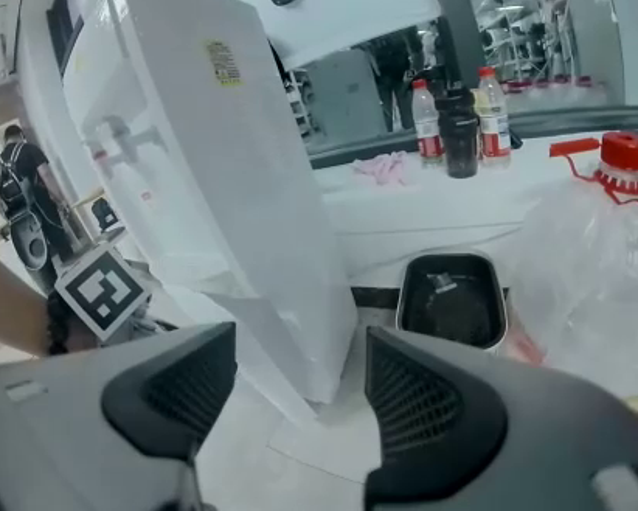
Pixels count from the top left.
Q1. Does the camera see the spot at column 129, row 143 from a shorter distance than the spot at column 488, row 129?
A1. Yes

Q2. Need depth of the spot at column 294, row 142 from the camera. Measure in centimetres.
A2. Around 41 centimetres

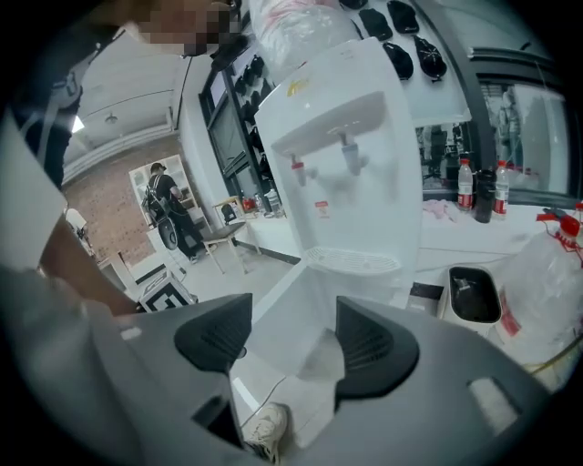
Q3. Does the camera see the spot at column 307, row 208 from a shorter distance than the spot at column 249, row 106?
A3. Yes

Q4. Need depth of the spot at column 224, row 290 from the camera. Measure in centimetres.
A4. Around 108 centimetres

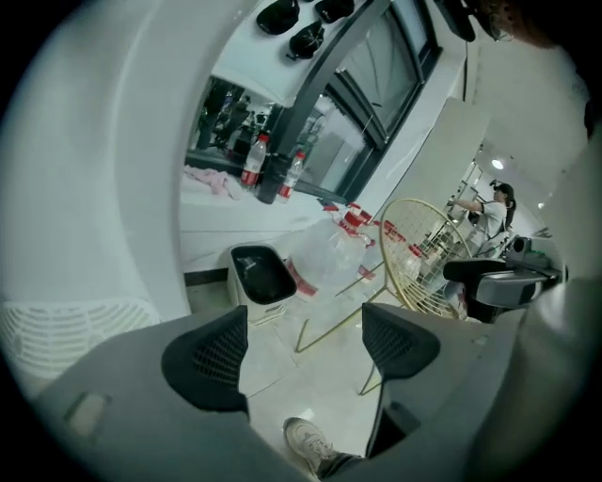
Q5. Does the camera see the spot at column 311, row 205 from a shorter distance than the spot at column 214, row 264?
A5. No

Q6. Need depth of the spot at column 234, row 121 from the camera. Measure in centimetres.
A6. Around 53 centimetres

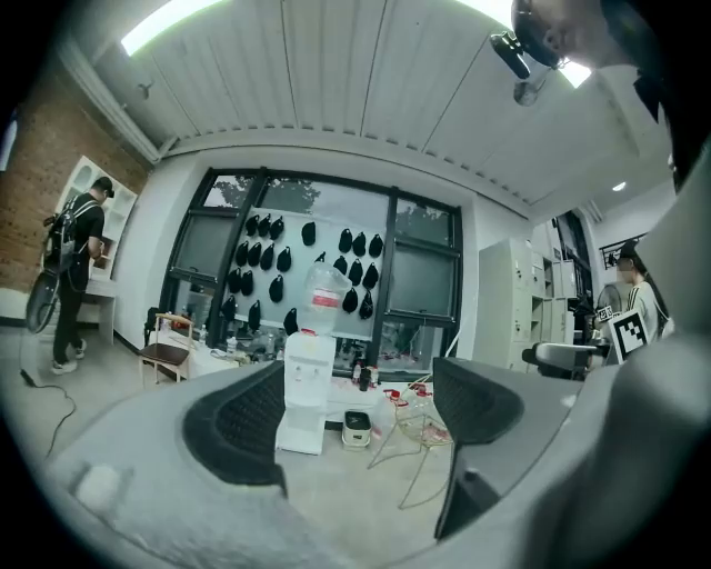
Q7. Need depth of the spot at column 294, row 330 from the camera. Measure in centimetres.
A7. Around 154 centimetres

